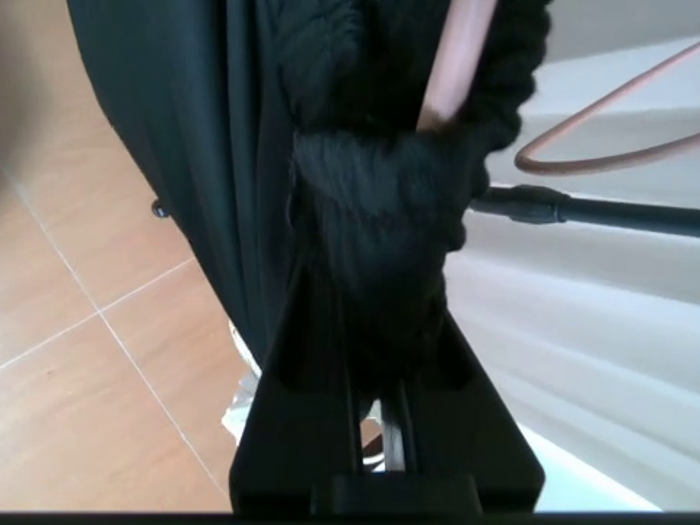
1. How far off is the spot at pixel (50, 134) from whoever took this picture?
0.890 metres.
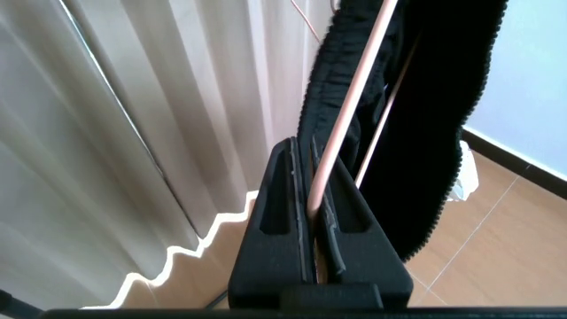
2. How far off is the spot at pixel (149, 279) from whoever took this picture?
1.192 metres.
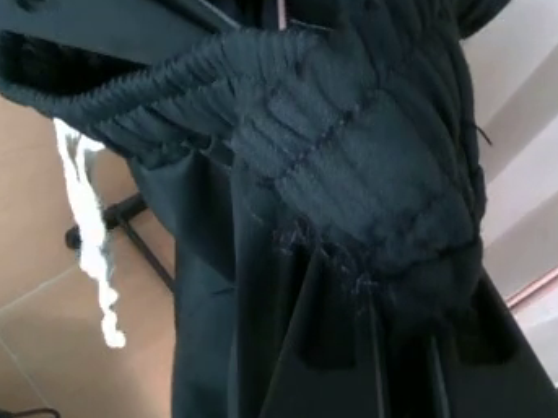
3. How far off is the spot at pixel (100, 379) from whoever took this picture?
1.074 metres.
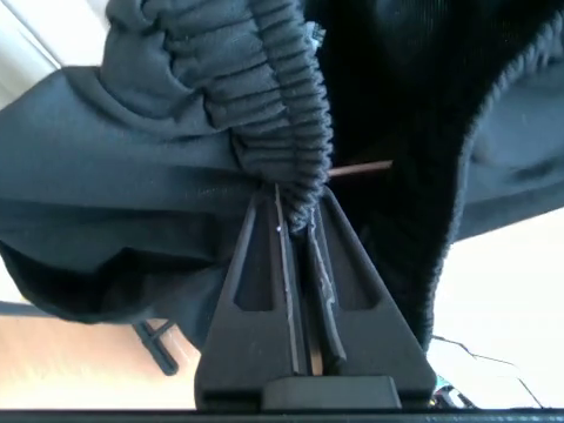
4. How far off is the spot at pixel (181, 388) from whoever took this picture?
1.074 metres.
